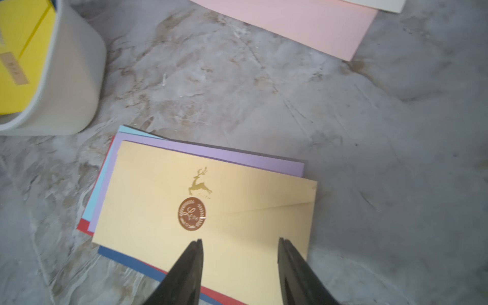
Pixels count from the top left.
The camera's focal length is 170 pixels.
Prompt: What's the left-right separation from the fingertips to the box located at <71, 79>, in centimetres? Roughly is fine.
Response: 19 cm left

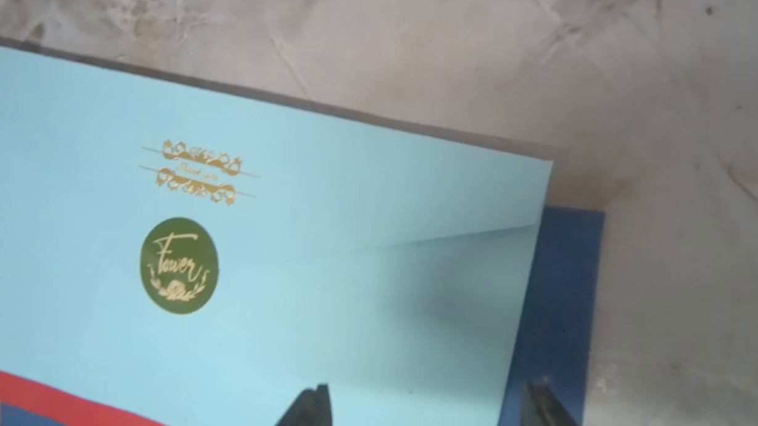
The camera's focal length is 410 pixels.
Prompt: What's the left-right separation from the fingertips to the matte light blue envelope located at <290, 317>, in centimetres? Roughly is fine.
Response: 5 cm left

